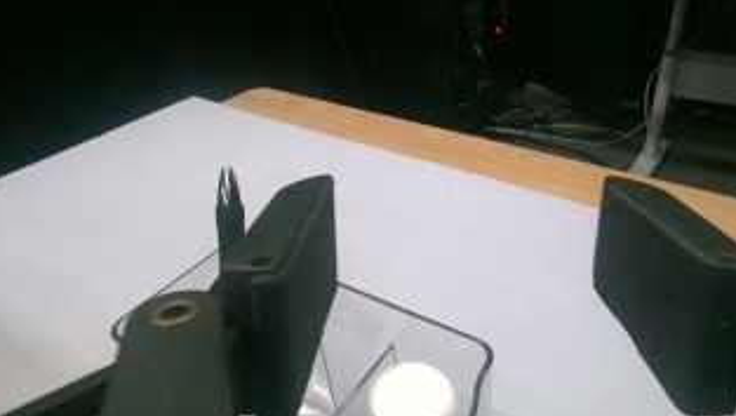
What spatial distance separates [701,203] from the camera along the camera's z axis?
40.8 centimetres

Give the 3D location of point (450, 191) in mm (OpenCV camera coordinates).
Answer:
(71, -14, 432)

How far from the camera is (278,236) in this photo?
7.8 cm

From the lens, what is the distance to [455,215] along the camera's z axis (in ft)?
1.329

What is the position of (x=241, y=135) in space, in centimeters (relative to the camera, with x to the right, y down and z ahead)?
(-13.6, -8.0, 56.5)

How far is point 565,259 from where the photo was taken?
1.142 feet

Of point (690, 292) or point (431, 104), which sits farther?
point (431, 104)

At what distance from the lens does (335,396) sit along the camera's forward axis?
0.784 ft

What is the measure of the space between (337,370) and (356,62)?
1.493 m

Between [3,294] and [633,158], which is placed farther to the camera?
[633,158]

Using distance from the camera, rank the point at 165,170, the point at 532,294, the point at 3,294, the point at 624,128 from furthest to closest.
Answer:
the point at 624,128 → the point at 165,170 → the point at 3,294 → the point at 532,294

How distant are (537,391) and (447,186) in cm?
20.8

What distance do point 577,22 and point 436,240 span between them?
1658 millimetres

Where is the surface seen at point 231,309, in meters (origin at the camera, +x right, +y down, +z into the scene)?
(-0.017, 0.013, 0.068)

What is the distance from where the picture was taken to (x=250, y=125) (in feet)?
1.909

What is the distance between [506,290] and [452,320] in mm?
44

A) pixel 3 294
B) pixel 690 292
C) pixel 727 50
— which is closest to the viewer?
pixel 690 292

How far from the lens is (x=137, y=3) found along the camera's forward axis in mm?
1085

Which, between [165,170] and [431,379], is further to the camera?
[165,170]

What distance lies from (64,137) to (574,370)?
3.466 ft

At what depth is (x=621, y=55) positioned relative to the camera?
1.603 meters

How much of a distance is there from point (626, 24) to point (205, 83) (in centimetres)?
128.6

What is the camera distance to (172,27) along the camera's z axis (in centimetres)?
116.2
